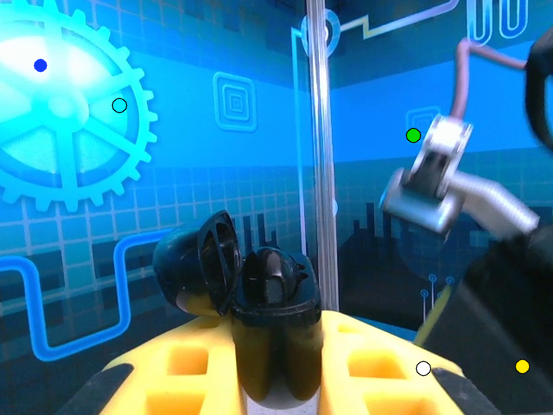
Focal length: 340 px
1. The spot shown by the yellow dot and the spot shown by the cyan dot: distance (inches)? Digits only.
22.5
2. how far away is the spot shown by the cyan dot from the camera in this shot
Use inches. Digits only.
20.8
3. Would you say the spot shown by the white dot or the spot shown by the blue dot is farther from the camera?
spot shown by the blue dot
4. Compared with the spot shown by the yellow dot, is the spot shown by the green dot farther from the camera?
yes
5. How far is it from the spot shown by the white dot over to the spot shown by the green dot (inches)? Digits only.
30.4
